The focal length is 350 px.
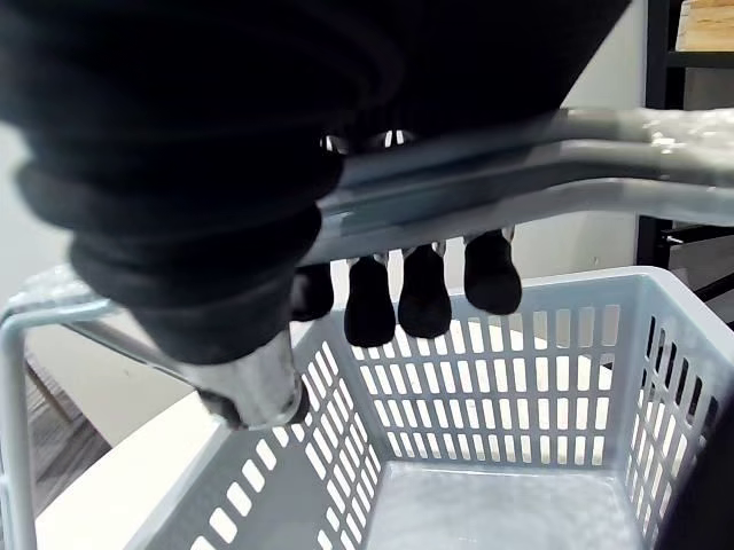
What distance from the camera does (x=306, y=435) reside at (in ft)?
0.856

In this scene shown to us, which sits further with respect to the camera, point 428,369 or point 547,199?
point 428,369

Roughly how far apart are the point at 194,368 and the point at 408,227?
2.25 inches

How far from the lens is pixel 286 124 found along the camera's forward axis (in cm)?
5.1

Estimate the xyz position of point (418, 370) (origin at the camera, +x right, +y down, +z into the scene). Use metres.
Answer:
(0.051, 0.071, 0.297)

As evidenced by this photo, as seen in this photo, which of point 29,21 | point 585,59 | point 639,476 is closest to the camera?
point 29,21

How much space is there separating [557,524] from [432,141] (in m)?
0.320

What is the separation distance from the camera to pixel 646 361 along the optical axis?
0.725 ft

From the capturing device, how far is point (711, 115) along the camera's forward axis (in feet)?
0.229

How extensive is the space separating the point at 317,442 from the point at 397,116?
25.5 centimetres

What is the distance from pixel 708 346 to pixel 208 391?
21.3cm

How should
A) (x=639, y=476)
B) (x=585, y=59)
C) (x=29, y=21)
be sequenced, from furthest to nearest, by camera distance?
(x=639, y=476) → (x=585, y=59) → (x=29, y=21)

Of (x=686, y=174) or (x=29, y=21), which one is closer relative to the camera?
(x=29, y=21)

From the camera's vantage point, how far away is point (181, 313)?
0.197 ft

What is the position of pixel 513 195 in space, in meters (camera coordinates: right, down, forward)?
(0.034, -0.020, 0.076)

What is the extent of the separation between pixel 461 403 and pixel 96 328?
0.268 m

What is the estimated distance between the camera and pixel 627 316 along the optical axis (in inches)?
8.95

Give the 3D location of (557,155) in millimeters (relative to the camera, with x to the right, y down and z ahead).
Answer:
(40, -27, 70)

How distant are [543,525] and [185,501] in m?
0.262

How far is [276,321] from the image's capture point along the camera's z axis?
71 millimetres

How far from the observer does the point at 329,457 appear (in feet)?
0.916

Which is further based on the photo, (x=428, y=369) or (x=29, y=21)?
(x=428, y=369)

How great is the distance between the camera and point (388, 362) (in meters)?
0.302
